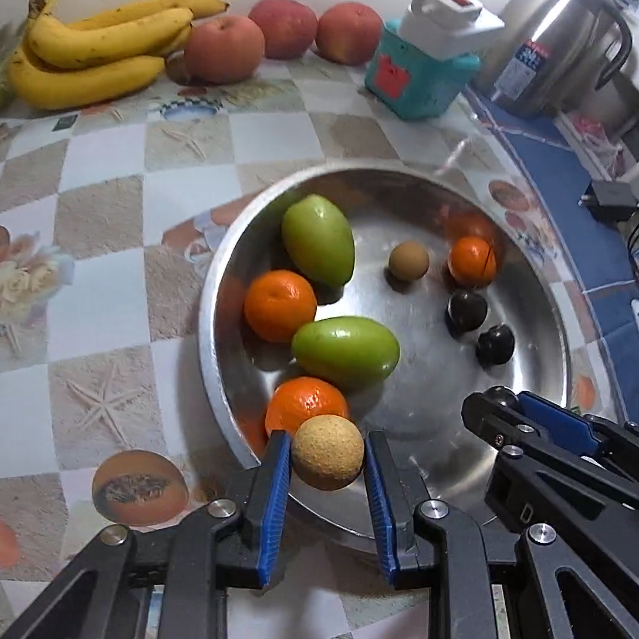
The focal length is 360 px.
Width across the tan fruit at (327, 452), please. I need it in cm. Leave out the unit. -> 2.3
